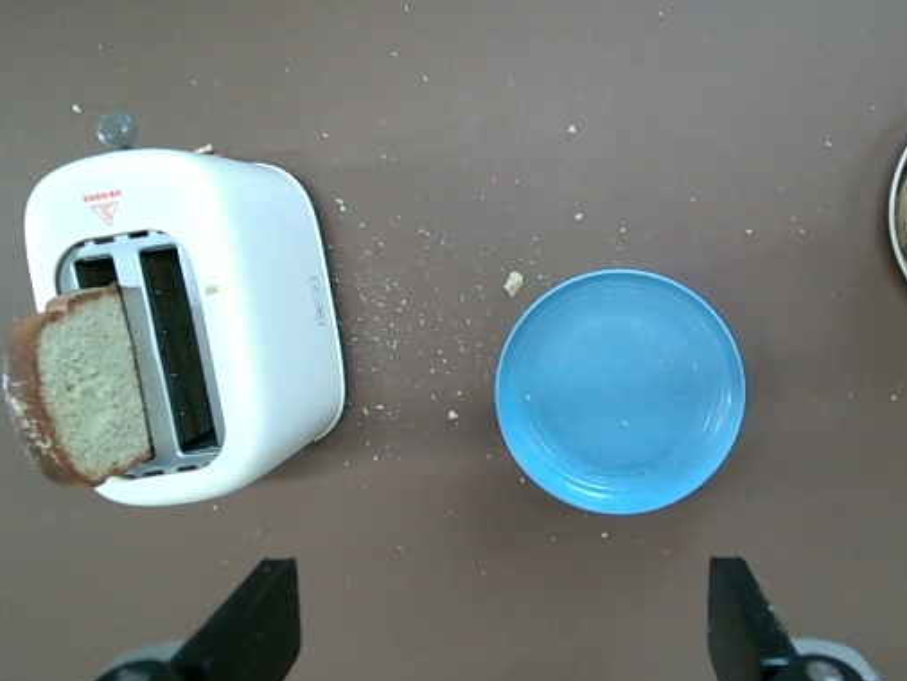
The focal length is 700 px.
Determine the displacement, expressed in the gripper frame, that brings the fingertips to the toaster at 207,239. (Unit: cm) left 19.5 centimeters, up 8.2 centimeters and forward 25.8 centimeters
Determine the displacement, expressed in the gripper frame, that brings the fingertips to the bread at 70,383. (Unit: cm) left 25.0 centimeters, up 0.4 centimeters and forward 21.1 centimeters
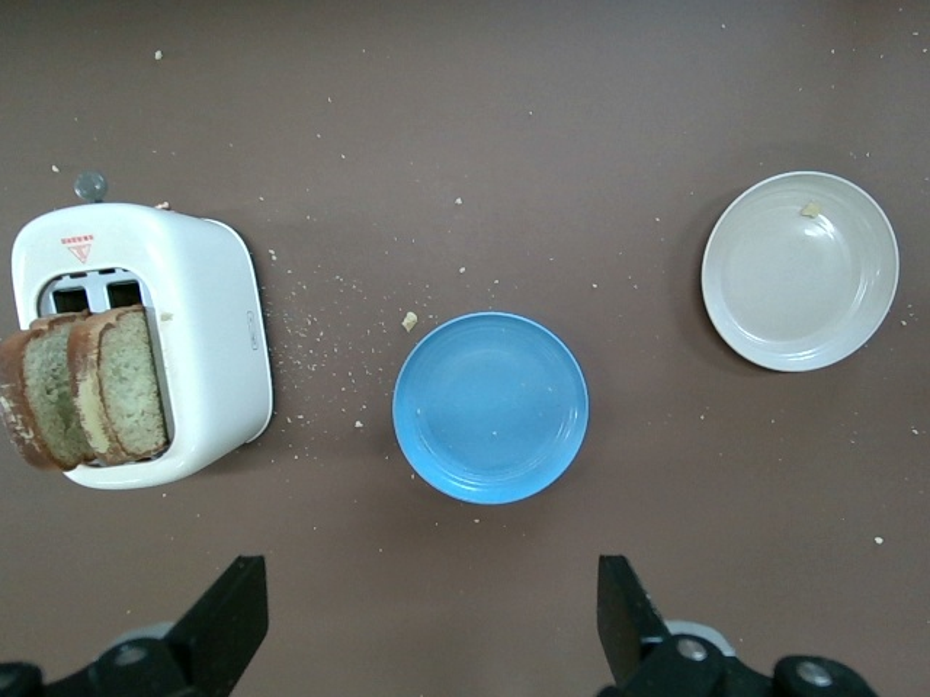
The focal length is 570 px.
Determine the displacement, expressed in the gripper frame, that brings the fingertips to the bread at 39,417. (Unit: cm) left 27.3 centimeters, up 0.3 centimeters and forward 20.3 centimeters
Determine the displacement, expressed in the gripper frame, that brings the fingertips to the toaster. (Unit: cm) left 27.0 centimeters, up 11.2 centimeters and forward 26.3 centimeters
